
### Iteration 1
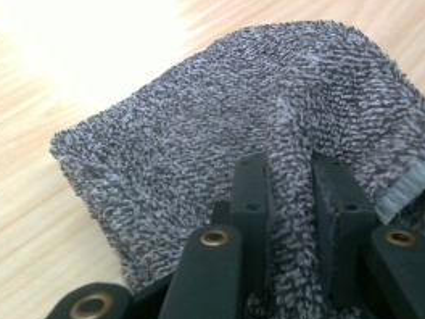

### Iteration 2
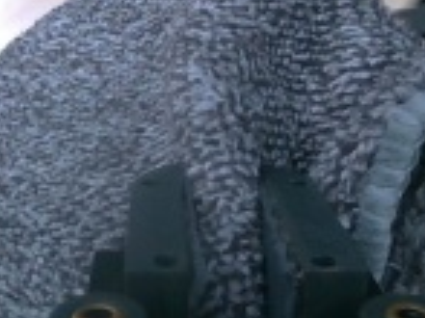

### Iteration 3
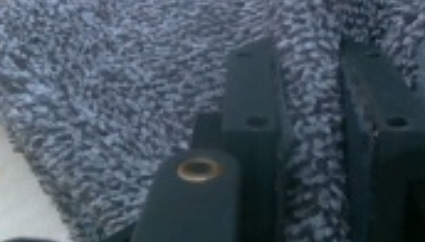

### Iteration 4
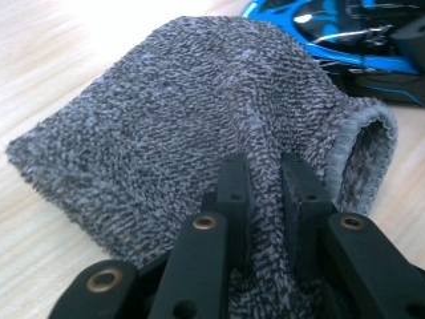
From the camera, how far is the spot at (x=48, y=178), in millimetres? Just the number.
91
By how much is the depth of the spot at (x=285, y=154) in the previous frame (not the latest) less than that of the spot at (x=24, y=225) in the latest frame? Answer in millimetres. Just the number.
47
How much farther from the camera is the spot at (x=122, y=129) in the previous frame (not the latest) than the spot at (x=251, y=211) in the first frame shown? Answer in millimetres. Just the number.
29
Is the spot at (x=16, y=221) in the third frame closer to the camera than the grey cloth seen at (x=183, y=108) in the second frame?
No
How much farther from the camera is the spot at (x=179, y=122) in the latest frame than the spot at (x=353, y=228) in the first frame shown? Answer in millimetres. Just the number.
33
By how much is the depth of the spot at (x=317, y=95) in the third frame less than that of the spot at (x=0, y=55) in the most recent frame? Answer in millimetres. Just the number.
91
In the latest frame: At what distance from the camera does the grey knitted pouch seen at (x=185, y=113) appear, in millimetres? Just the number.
103
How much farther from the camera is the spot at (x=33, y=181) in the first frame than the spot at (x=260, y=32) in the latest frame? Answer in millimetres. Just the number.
76
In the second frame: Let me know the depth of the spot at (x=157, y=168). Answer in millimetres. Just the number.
94
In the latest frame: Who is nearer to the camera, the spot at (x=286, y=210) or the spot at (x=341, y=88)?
spot at (x=286, y=210)
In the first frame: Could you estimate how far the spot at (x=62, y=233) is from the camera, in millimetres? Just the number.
161
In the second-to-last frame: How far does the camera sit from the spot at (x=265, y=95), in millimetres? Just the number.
80
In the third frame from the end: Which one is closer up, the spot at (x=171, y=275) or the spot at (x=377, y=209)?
spot at (x=171, y=275)
